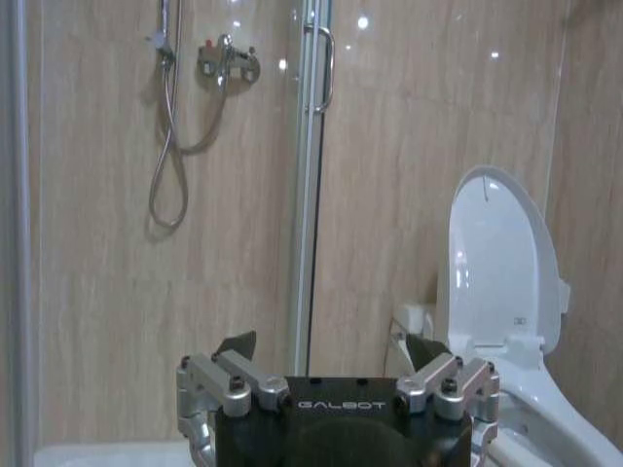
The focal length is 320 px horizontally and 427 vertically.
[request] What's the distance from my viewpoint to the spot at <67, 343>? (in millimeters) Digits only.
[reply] 977
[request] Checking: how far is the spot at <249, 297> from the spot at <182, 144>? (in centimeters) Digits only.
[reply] 44.0
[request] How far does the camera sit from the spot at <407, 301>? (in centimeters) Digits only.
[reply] 120.8
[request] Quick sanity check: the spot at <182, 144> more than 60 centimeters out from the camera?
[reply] Yes.
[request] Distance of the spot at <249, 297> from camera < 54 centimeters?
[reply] No.
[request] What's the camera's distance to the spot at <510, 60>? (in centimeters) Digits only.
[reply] 128.6
